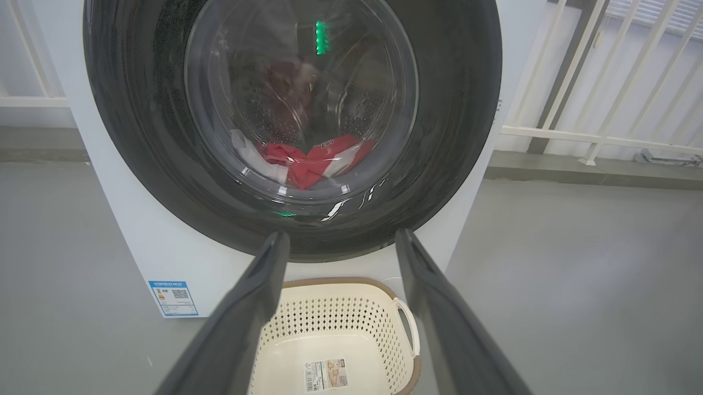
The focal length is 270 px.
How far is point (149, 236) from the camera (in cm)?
41.9
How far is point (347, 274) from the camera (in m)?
0.525
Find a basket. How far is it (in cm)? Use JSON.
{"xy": [330, 283], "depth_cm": 51.9}
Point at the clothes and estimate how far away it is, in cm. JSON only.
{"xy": [313, 161], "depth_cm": 45.1}
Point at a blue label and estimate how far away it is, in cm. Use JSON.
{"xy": [173, 298], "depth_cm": 50.5}
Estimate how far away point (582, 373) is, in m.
0.589
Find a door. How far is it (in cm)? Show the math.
Position in the image: (456, 109)
Opposite edges: (107, 131), (489, 131)
Apparent size = 489 - 107 = 382 px
Real size ~ 47.2 cm
Depth = focal length * real size / apparent size = 270 * 47.2 / 382 = 33.4 cm
